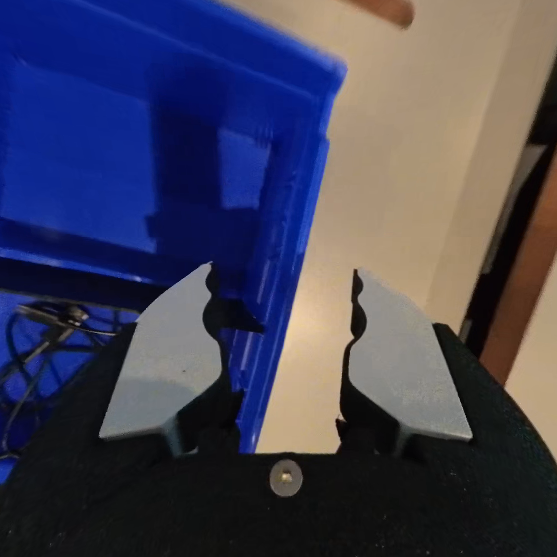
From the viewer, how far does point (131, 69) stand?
17.8cm

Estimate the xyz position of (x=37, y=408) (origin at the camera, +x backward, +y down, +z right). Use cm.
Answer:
(-21.9, 10.4, -19.0)

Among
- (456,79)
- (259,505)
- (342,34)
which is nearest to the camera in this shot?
(259,505)

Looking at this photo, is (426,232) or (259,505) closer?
(259,505)

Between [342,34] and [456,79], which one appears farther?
[456,79]

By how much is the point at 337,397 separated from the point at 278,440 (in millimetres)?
75

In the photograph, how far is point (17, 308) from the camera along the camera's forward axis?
20.0 cm

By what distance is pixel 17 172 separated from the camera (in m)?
0.20

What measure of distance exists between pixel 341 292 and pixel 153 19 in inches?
8.76

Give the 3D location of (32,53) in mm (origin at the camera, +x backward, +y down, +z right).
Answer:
(-183, -139, -152)

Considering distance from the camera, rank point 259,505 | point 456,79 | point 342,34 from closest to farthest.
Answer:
point 259,505 < point 342,34 < point 456,79

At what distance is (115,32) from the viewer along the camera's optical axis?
15.1 cm

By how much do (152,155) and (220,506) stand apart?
229 millimetres

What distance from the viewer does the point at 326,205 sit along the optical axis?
25.0 cm

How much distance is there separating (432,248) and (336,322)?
122 millimetres

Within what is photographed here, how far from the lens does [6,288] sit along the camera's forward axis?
14.3cm

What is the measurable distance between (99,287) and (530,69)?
416mm

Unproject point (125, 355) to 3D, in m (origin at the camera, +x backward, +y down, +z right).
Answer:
(-0.078, 0.022, -0.042)

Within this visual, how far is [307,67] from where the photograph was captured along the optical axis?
14.2 cm

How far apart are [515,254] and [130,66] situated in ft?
1.19

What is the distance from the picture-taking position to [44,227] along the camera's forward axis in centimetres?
20.8

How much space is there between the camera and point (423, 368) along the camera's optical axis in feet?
0.23
